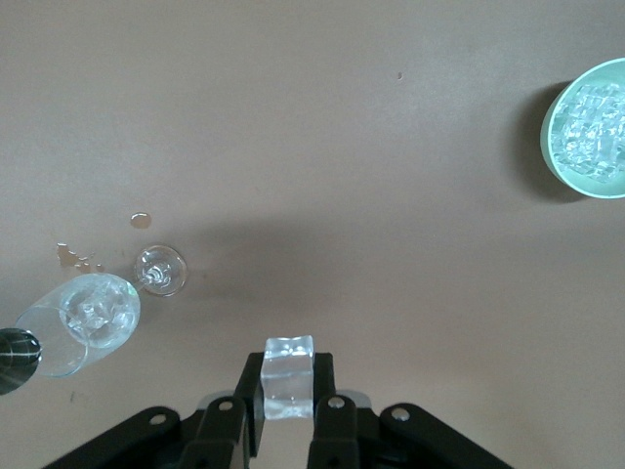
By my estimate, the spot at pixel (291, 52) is 16.7 inches from the camera.
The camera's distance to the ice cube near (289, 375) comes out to 5.4 inches.
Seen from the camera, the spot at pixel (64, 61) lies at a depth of 17.4 inches.
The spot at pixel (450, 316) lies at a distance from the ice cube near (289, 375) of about 15.2 inches.
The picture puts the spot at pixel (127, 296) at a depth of 14.0 inches.
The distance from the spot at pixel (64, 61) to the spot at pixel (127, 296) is 11.9 inches.
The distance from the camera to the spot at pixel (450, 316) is 18.7 inches.
